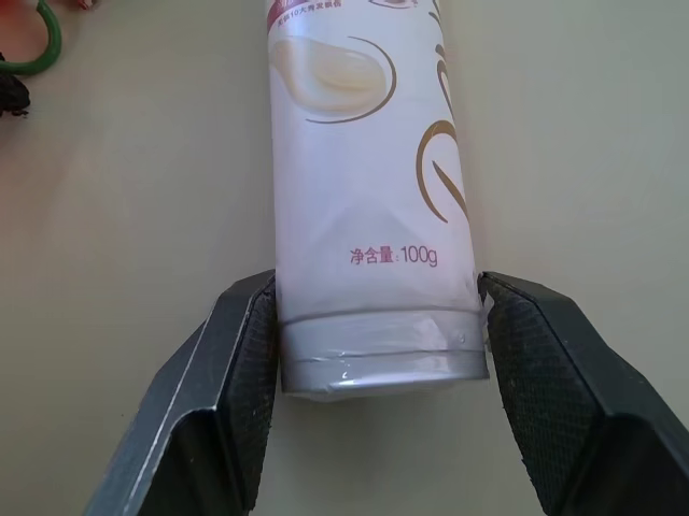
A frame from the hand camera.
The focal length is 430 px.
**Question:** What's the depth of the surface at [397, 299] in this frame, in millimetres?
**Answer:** 81 mm

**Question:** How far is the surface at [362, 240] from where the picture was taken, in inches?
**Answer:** 3.3 in

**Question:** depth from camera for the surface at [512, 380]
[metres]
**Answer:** 0.083 m

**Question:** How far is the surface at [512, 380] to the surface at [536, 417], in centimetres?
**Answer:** 1.1 cm

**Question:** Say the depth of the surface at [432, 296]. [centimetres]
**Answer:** 8.3 cm

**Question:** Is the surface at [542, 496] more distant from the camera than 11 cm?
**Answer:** no

